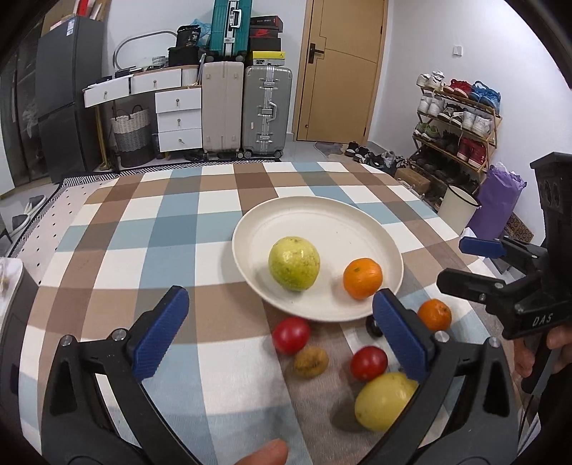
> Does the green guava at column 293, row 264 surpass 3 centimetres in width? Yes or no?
Yes
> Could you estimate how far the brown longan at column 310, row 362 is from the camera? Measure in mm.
160 millimetres
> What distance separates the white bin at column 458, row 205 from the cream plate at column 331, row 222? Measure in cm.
132.3 centimetres
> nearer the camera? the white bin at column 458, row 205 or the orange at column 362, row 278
The orange
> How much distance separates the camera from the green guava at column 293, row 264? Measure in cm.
22.7 centimetres
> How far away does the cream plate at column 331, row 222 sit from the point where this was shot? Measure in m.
0.359 metres
